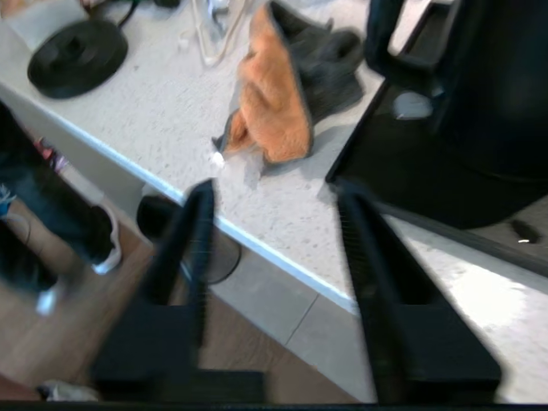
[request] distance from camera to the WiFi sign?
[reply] The camera can't see the WiFi sign from here.
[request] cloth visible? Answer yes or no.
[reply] Yes.
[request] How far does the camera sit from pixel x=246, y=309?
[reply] 108.7 centimeters.
